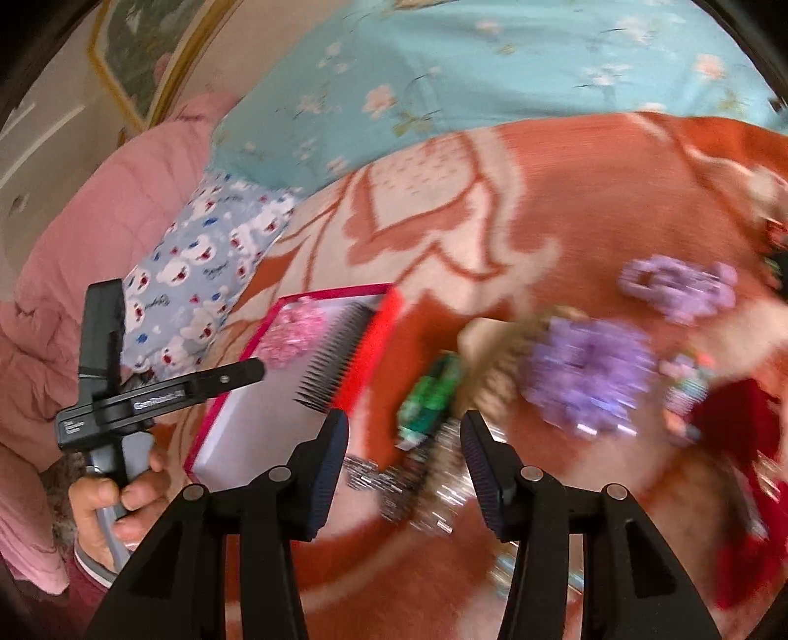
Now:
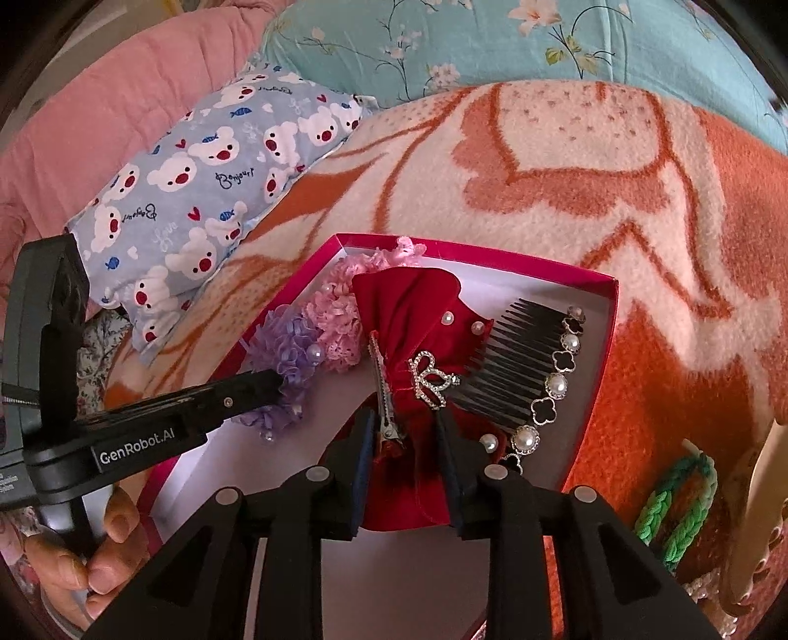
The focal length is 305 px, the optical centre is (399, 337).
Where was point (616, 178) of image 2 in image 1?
[435, 213]
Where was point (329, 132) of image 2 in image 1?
[273, 223]
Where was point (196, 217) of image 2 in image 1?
[196, 300]
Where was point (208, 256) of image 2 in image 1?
[209, 326]
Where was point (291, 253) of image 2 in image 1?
[261, 314]
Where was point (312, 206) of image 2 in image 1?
[270, 281]
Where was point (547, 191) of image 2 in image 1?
[391, 240]
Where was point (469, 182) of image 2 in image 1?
[351, 247]
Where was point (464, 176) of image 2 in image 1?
[349, 244]
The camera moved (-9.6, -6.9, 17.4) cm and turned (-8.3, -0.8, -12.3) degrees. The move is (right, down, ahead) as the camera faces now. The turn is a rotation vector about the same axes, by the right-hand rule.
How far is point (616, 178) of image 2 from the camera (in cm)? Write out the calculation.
In image 1: (435, 213)
Lens distortion: too large to triangulate
Depth ≈ 18.9 cm
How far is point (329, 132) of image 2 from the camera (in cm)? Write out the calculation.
In image 1: (273, 223)
Lens distortion: too large to triangulate
Depth ≈ 40.5 cm
